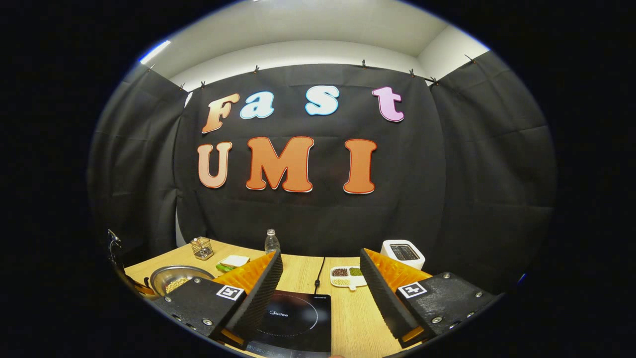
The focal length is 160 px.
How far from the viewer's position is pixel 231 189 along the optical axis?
0.826 meters

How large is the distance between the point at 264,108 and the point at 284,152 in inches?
13.61

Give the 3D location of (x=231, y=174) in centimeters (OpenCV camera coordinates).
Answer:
(-50.4, -5.1, 82.3)

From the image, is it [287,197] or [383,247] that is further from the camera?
[287,197]

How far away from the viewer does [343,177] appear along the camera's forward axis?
79.6 cm

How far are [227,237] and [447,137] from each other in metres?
1.560

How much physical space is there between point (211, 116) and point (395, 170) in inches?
48.87

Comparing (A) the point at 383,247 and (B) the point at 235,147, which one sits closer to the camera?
(A) the point at 383,247

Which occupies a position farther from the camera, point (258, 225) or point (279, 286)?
point (258, 225)

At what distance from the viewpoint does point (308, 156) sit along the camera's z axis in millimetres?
802

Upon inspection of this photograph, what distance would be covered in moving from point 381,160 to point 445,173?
45.4cm

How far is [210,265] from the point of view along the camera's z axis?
0.507 metres

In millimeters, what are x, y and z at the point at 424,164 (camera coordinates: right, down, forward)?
(599, -115, 759)

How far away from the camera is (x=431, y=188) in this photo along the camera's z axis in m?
0.754

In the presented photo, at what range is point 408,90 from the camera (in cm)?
76.0

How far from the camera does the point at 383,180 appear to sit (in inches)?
30.73

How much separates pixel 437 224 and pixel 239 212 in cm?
119.7

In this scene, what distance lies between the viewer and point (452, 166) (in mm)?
684

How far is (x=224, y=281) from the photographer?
74 mm

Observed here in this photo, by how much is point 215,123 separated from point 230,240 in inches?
34.47

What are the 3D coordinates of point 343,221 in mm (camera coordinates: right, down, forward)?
(126, 228, 797)
